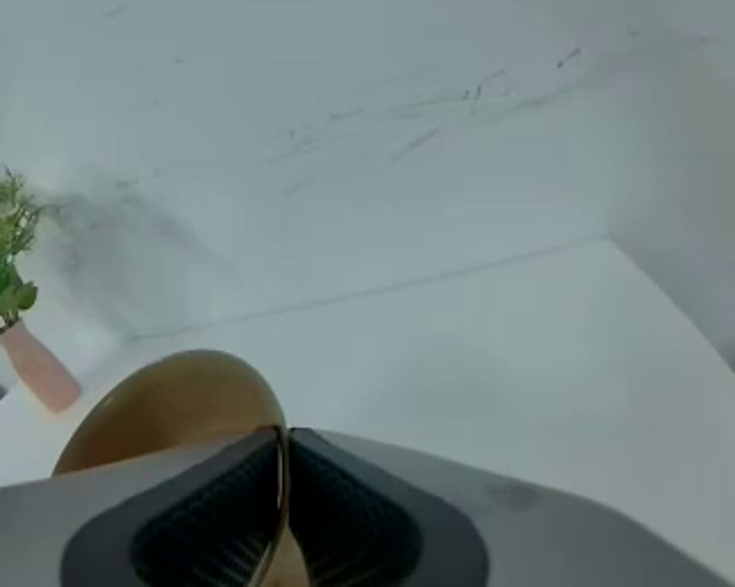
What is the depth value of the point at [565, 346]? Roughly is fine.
about 0.25 m
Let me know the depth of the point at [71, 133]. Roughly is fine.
about 0.27 m
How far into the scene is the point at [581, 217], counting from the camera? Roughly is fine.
about 0.32 m
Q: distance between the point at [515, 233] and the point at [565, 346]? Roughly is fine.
about 0.13 m
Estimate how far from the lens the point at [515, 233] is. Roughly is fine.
about 0.33 m
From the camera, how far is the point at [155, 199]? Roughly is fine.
about 0.32 m
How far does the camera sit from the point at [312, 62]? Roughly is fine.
about 0.25 m
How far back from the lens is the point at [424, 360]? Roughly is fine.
about 0.28 m
